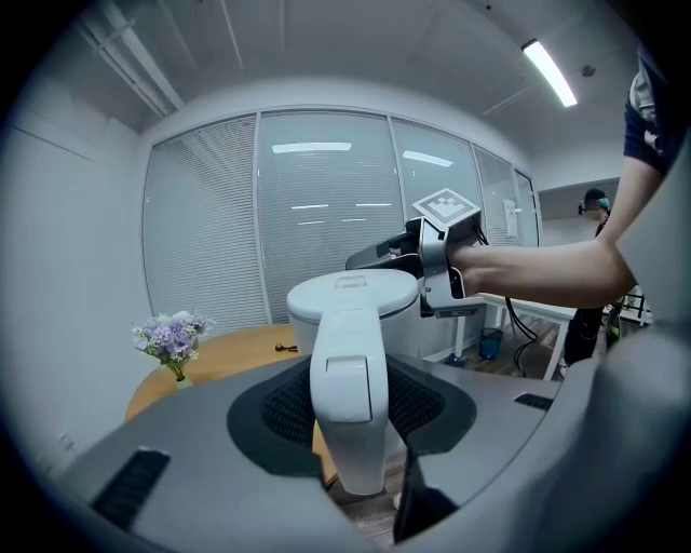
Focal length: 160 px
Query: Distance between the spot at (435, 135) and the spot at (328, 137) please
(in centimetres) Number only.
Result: 107.1
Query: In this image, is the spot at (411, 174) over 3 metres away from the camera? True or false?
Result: false
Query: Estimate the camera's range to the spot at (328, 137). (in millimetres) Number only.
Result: 1006
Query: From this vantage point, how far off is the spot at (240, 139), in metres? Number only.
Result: 0.864
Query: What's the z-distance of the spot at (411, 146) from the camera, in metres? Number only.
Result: 1.139
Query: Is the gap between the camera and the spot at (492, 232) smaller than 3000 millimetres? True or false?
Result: true
